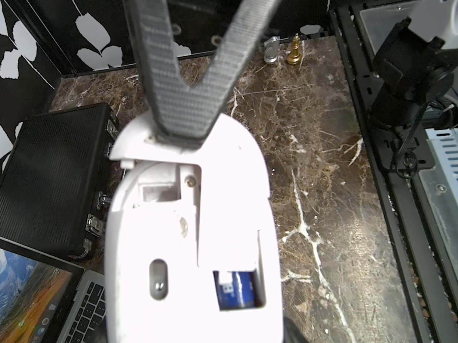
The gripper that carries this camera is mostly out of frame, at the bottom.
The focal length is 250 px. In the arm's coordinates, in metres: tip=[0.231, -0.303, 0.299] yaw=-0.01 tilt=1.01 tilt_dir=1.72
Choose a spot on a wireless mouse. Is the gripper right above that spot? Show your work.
Wireless mouse: at (193, 241)
Spot straight below the gripper: (196, 327)
Gap right in the picture ≈ 0.008 m
Gap up in the picture ≈ 0.021 m
Picture right, in the arm's axes = (cos(yaw), sin(yaw)) = (cos(-0.01), sin(-0.01)) = (1.000, -0.010)
Picture up, in the arm's axes = (-sin(yaw), cos(yaw)) = (0.010, 1.000)
Move = gap right × picture right + gap up × picture up = 0.008 × (1.000, -0.010) + 0.021 × (0.010, 1.000) = (0.008, 0.021) m
Target = tip + move = (0.231, -0.303) + (0.008, 0.021) = (0.239, -0.282) m
Distance to move = √(0.008² + 0.021²) = 0.022 m
Lined up (within 0.02 m)? 0.022 ≥ 0.02, so no
